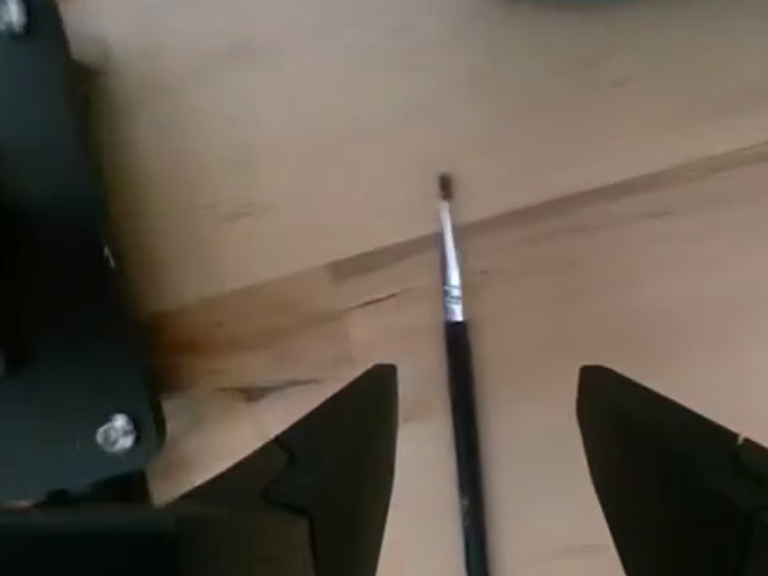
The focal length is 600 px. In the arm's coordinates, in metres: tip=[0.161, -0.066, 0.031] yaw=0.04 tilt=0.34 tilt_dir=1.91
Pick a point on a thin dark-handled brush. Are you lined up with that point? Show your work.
Thin dark-handled brush: at (455, 350)
Where the gripper would land: (496, 362)
Offset right in the picture ≈ -0.010 m
Offset up in the picture ≈ 0.003 m
Picture right, in the arm's axes = (cos(yaw), sin(yaw)) = (cos(0.04), sin(0.04)) = (0.999, 0.040)
Picture up, in the arm's axes = (-sin(yaw), cos(yaw)) = (-0.040, 0.999)
Move = offset right × picture right + offset up × picture up = -0.010 × (0.999, 0.040) + 0.003 × (-0.040, 0.999) = (-0.010, 0.003) m
Target = tip + move = (0.161, -0.066) + (-0.010, 0.003) = (0.151, -0.063) m
Distance to move = √((-0.010)² + 0.003²) = 0.010 m
Lined up (within 0.02 m)? 0.010 < 0.02, so yes
